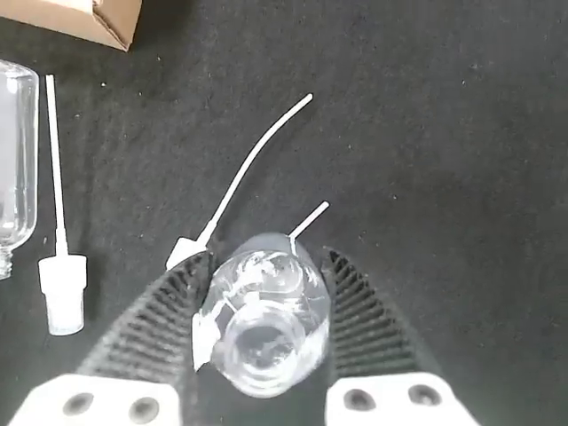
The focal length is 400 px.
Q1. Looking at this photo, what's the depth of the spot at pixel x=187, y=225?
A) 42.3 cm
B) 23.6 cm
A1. B

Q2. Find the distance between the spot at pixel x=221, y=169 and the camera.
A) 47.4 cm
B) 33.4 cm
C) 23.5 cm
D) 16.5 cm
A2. C

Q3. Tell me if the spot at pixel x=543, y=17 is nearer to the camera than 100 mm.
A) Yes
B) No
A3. B

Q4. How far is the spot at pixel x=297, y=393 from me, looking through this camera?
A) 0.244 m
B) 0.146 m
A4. A

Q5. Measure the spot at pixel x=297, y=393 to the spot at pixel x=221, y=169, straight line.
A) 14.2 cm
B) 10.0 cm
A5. A

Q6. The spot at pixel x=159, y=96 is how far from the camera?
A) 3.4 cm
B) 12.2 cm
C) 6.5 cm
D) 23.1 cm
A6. D

